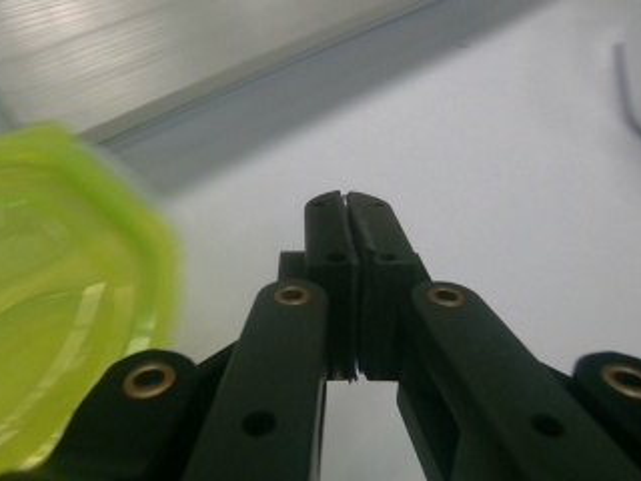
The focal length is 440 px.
(1) Which of the two, the spot at pixel (313, 271) or the spot at pixel (121, 231), is further from the camera? Use a full sentence.
Solution: Of the spot at pixel (313, 271) and the spot at pixel (121, 231), the one sitting further away is the spot at pixel (121, 231).
(2) Find the depth of the spot at pixel (635, 273). Use a full sentence.
Solution: The depth of the spot at pixel (635, 273) is 19.1 cm.
(3) Would the spot at pixel (263, 293) be farther from the viewpoint than the spot at pixel (217, 267)? (Y/N)
Solution: N
(4) How far back from the lens is the spot at pixel (79, 205)? Use a full sentence.
Solution: The range from the camera to the spot at pixel (79, 205) is 16.9 cm.
